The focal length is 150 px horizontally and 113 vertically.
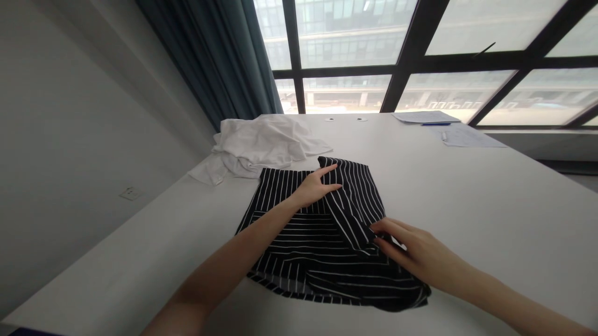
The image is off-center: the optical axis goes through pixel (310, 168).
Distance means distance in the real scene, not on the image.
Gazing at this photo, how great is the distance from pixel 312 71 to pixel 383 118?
0.795 metres

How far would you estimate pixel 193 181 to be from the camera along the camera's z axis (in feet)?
1.610

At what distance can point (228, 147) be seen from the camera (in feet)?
1.612

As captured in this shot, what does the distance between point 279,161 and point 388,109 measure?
4.234ft

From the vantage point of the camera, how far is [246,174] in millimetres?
493

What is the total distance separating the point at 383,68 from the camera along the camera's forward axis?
43.67 inches

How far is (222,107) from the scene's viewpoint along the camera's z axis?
1.241 metres

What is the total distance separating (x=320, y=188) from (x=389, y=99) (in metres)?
1.412

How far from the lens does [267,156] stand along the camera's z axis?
20.70 inches

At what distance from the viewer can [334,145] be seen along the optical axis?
0.648 meters

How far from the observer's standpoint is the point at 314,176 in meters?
0.299

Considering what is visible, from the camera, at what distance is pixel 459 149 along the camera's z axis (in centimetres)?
58.7

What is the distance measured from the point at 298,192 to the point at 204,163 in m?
0.460

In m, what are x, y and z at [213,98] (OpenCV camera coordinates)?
(-0.784, -0.748, 1.179)

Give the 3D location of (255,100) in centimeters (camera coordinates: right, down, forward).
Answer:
(-45.5, -73.5, 119.4)

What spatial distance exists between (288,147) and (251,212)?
1.106 ft

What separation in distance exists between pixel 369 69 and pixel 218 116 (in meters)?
1.324

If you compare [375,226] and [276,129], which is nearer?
[375,226]

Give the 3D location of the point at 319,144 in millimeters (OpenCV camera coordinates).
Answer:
(39, -141, 653)
